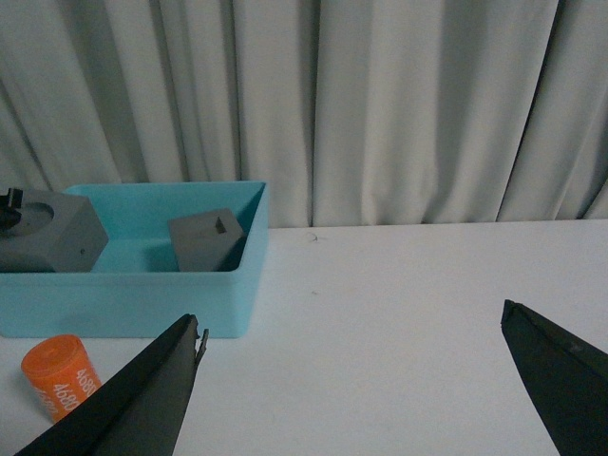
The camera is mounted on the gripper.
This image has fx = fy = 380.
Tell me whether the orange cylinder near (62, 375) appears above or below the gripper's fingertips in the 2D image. Below.
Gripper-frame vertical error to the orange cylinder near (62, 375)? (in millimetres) Down by 196 millimetres.
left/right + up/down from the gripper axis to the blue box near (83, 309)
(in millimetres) Left by 259 millimetres, down by 218 millimetres.
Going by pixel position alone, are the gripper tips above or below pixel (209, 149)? Below.
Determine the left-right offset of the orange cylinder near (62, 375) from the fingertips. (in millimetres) Left by 215 millimetres.
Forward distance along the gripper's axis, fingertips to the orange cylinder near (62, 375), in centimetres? 13.9 centimetres.
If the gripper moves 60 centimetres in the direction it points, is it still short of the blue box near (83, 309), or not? No.
